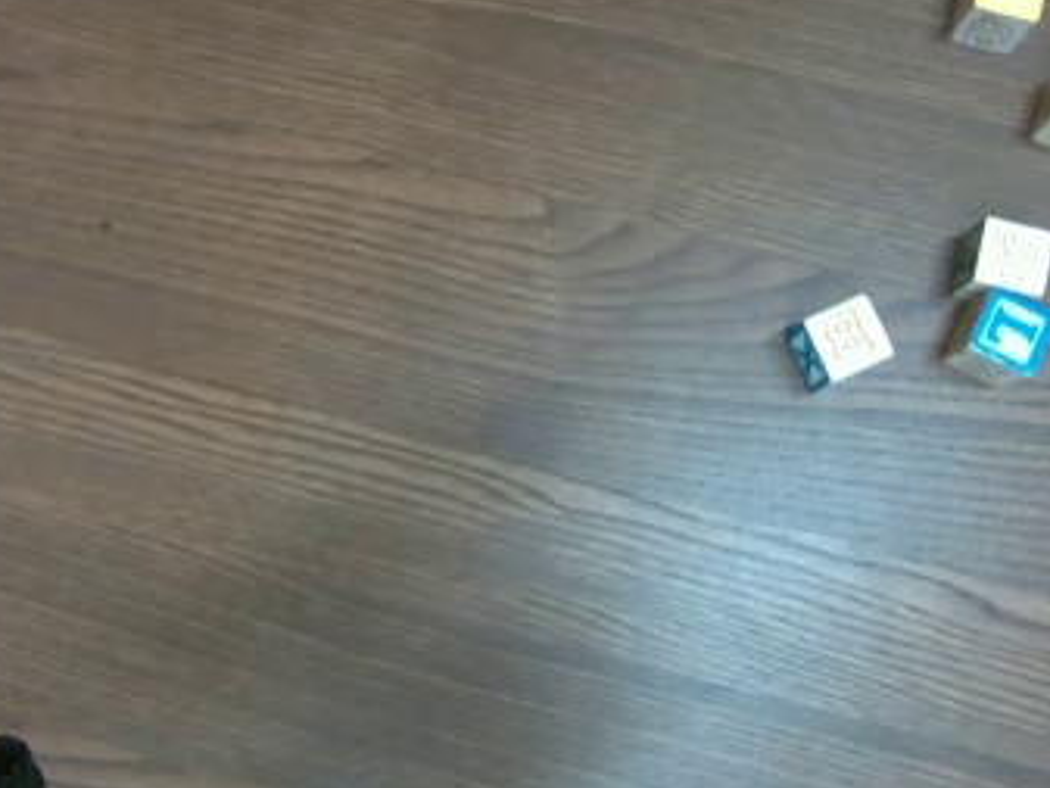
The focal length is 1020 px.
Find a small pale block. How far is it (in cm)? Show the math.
Position in the image: (836, 344)
Opposite edges: (795, 362), (880, 323)
Span in the image = √((880 - 795)² + (362 - 323)²) = 94 px
Actual span ≈ 3.9 cm
Distance from the camera = focal length × actual span / span in the image = 1020 × 3.9 / 94 = 42.3 cm
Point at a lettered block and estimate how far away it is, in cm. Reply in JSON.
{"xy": [1001, 4], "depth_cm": 44.9}
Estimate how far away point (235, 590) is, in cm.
44.2
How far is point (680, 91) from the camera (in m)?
0.47
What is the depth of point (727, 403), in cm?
45.4
